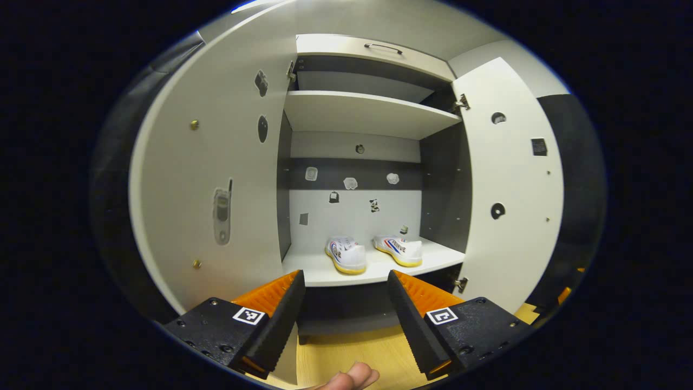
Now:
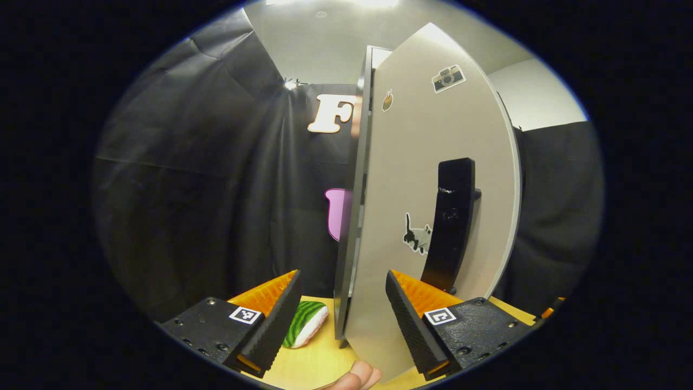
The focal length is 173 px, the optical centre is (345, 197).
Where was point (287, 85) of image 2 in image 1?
hidden
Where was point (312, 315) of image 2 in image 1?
hidden
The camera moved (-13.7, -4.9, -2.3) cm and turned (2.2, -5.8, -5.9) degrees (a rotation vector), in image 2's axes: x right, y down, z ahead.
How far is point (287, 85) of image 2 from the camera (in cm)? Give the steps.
Same point in image 1: hidden, so can't triangulate
Depth by eye ≈ 77.5 cm
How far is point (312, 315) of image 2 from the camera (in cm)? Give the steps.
Same point in image 1: hidden, so can't triangulate
Depth by eye ≈ 43.6 cm
